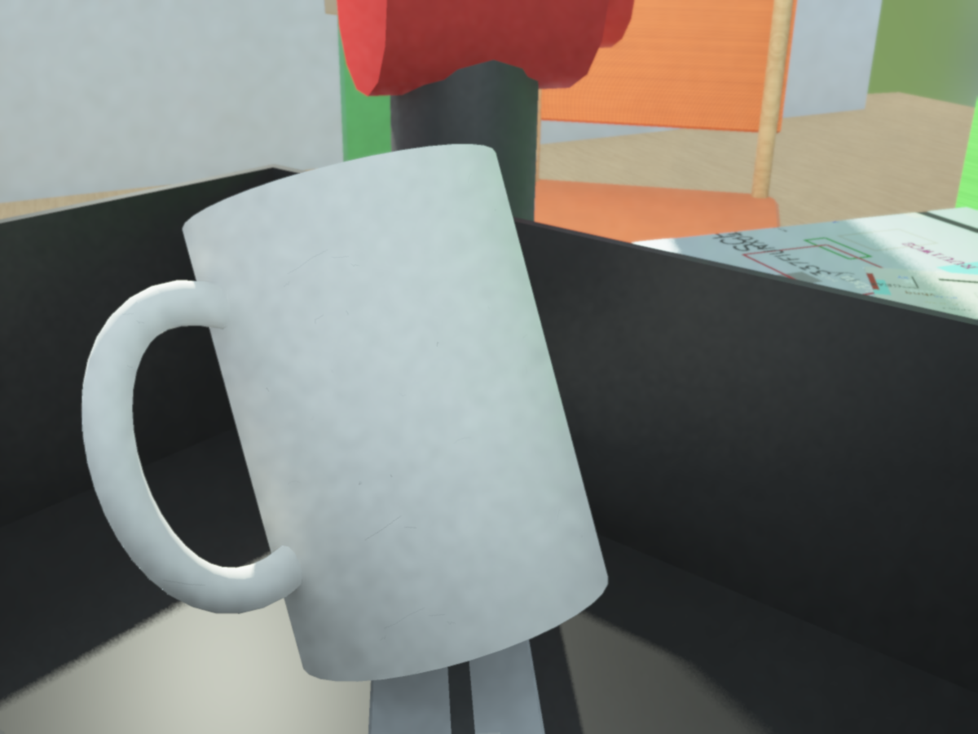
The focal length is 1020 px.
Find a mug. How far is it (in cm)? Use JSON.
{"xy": [368, 417], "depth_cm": 21.8}
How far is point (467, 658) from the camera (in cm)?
22.0
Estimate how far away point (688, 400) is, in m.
0.352
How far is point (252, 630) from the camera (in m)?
0.341
